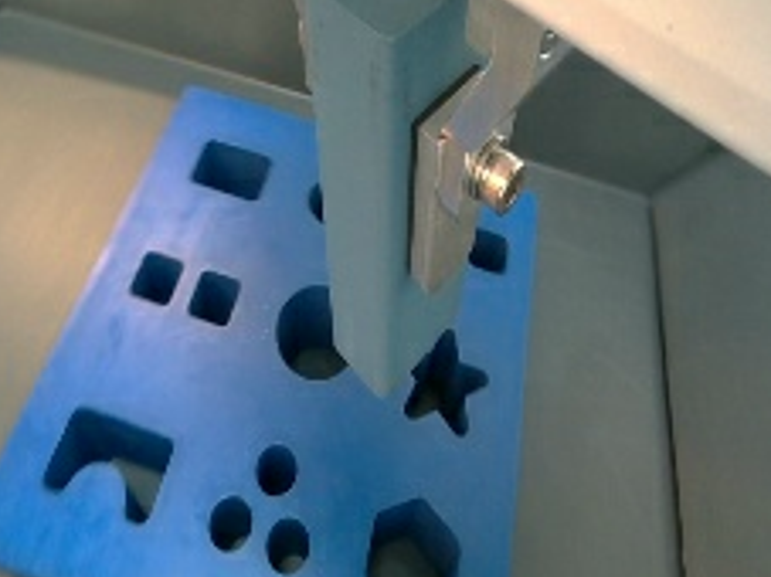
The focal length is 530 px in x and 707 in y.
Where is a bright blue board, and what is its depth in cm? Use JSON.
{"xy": [317, 534], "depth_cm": 23.2}
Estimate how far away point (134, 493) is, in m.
0.270
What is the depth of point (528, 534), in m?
0.290
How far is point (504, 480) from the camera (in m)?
0.249
